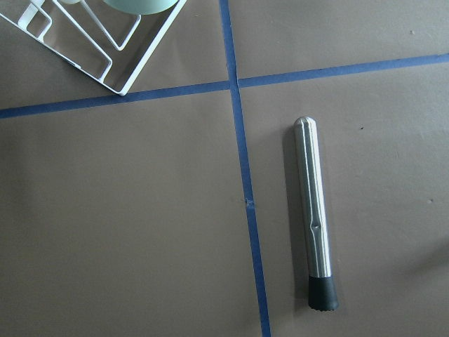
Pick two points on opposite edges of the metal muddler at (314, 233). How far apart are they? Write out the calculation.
Actual span ≈ 20.8 cm
Endpoints: (300, 118), (324, 310)
Span in the image = √((324 − 300)² + (310 − 118)²) = 193 px
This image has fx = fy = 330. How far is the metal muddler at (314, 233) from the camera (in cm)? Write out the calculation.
Distance from the camera = focal length × actual span / span in the image = 330 × 20.8 / 193 = 35.6 cm
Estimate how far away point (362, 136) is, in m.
0.366
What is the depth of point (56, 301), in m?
0.361
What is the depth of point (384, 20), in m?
0.363
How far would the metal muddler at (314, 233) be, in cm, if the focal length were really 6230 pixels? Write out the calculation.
Distance from the camera = focal length × actual span / span in the image = 6230 × 20.8 / 193 = 671.4 cm
